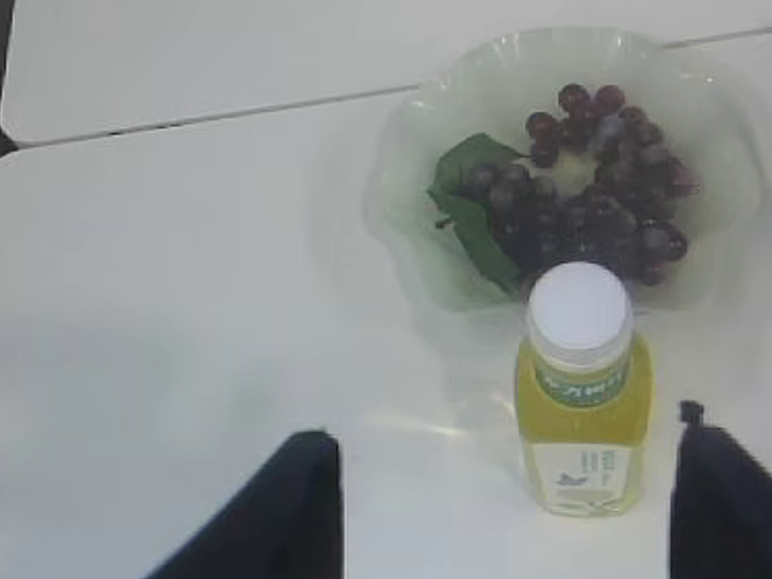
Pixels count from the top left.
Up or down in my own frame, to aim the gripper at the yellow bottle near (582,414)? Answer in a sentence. To aim directly at the yellow bottle near (582,414), the end effector must shift, in its own frame, down.
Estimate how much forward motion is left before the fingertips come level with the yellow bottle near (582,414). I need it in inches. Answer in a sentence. Measured along the approach axis, the fingertips are short of the yellow bottle near (582,414) by 10.9 in.
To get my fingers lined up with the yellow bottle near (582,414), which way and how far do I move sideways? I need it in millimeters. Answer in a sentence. The side-to-side move that centers the gripper on the yellow bottle near (582,414) is 36 mm right.
